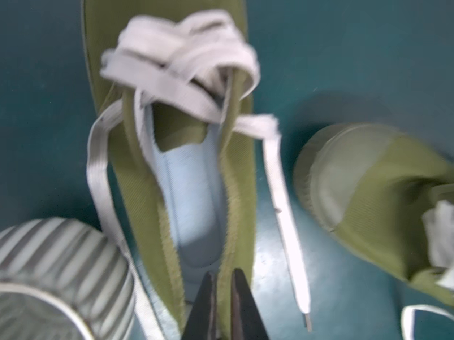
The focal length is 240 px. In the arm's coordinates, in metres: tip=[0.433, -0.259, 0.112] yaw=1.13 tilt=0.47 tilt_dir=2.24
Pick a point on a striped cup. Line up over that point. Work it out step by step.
Striped cup: pixel (22, 278)
Spot straight below the gripper: (197, 217)
Error right in the image: about -0.082 m
Error up in the image: about -0.001 m
Image right, in the arm's axes = (cos(yaw), sin(yaw)) = (cos(1.13), sin(1.13)) = (0.427, 0.904)
Image up, in the arm's axes = (-sin(yaw), cos(yaw)) = (-0.904, 0.427)
Move = error right * image right + error up * image up = -0.082 * (0.427, 0.904) + (-0.001) * (-0.904, 0.427) = (-0.034, -0.075) m
Goal = tip + move = (0.433, -0.259) + (-0.034, -0.075) = (0.399, -0.334) m
Length of the move = sqrt((-0.034)^2 + (-0.075)^2) = 0.082 m
Lined up to begin with (within 0.02 m)? 0.082 >= 0.02, so no
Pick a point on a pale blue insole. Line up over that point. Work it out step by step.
Pale blue insole: pixel (195, 205)
Spot straight below the gripper: (197, 217)
Error right in the image: about -0.002 m
Error up in the image: about 0.008 m
Image right, in the arm's axes = (cos(yaw), sin(yaw)) = (cos(1.13), sin(1.13)) = (0.427, 0.904)
Image up, in the arm's axes = (-sin(yaw), cos(yaw)) = (-0.904, 0.427)
Move = error right * image right + error up * image up = -0.002 * (0.427, 0.904) + 0.008 * (-0.904, 0.427) = (-0.008, 0.002) m
Goal = tip + move = (0.433, -0.259) + (-0.008, 0.002) = (0.425, -0.257) m
Length of the move = sqrt((-0.008)^2 + 0.002^2) = 0.008 m
Lined up to begin with (within 0.02 m)? 0.008 < 0.02, so yes
